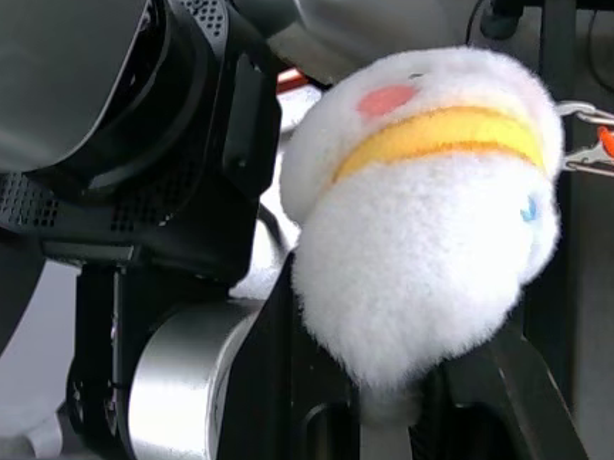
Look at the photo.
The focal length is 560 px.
Q: Tell me how far into the scene the plush charm at (422, 219) sits, measured from the camera. Round it.
A: around 6 centimetres
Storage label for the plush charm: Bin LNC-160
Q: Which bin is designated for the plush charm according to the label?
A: Bin LNC-160
Q: Which is closer: the point at (365, 212), the point at (54, 219)?
A: the point at (365, 212)
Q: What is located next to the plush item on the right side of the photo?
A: A metal clasp is next to the plush item on its right side.
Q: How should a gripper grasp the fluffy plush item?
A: It should close gently around the soft body and avoid pulling on any attached metal clasp.
Q: Depth-wise, the point at (371, 381) or the point at (131, 351): which comes first?
A: the point at (371, 381)
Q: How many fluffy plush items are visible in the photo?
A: One
Q: Who's farther from the camera here, the point at (444, 349) or the point at (222, 291)?
A: the point at (222, 291)
